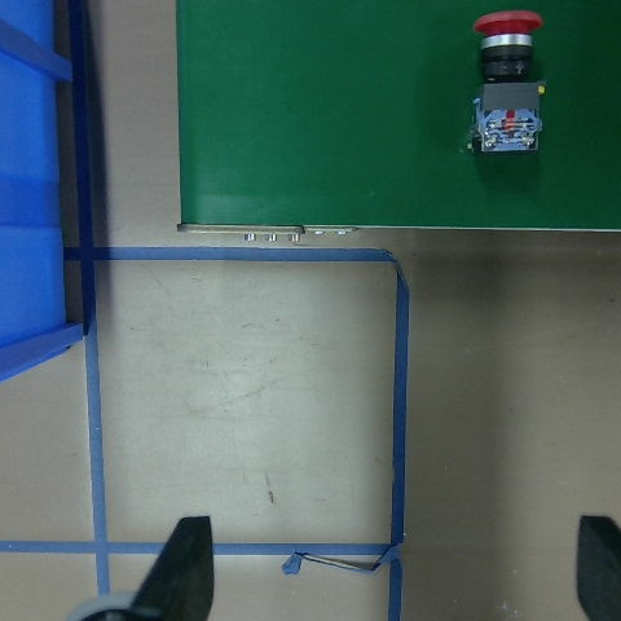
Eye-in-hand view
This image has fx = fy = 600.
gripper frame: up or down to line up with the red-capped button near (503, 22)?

up

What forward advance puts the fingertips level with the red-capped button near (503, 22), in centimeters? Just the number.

20.3

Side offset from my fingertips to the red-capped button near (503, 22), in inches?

2.8 right

